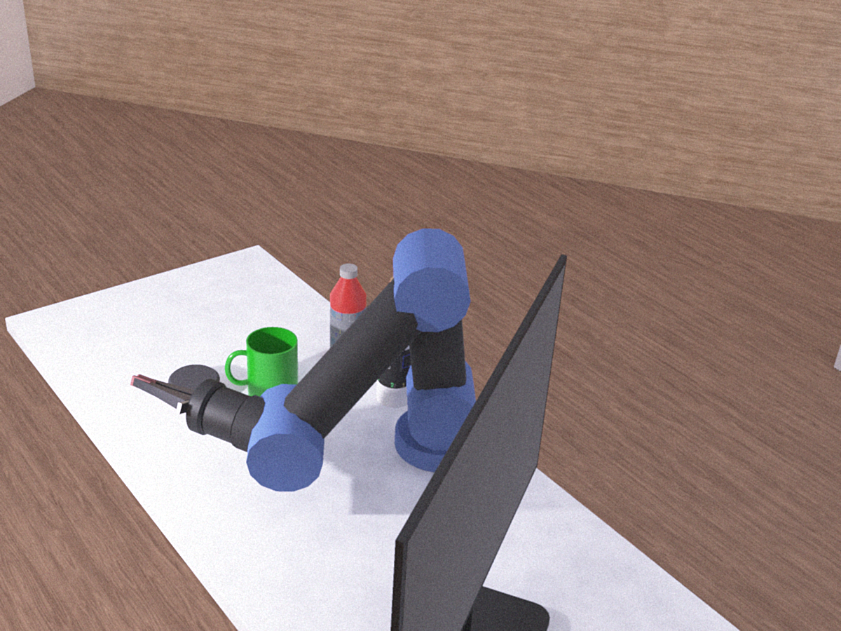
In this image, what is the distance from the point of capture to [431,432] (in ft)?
5.342

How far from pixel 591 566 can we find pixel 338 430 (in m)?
0.469

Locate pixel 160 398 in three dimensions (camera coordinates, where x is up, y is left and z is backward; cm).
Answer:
(-12.3, 38.7, -158.8)

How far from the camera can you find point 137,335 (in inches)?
76.36

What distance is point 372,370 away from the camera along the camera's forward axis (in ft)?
4.989

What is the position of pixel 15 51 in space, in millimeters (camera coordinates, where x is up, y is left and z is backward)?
(1158, 1776, -4694)

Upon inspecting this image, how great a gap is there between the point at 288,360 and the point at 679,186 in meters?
2.831

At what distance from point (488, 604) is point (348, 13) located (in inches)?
129.04

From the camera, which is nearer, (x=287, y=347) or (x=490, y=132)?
(x=287, y=347)

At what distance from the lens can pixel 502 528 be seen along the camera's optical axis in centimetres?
136.9

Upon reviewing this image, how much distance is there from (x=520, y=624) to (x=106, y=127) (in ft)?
11.997

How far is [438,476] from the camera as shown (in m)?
0.981

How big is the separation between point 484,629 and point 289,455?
358mm

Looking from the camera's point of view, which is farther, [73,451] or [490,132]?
[490,132]

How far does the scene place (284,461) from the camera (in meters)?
1.501

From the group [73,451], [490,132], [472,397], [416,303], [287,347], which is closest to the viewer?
[416,303]

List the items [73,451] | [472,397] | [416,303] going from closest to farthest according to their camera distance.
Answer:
[416,303]
[472,397]
[73,451]

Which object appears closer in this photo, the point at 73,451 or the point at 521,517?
the point at 521,517

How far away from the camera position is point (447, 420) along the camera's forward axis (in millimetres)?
1617

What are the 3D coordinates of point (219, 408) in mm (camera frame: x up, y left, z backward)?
(-134, 290, -1546)

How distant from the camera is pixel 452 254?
5.004ft

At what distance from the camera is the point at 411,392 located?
1648 millimetres

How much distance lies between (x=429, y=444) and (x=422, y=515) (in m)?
0.692
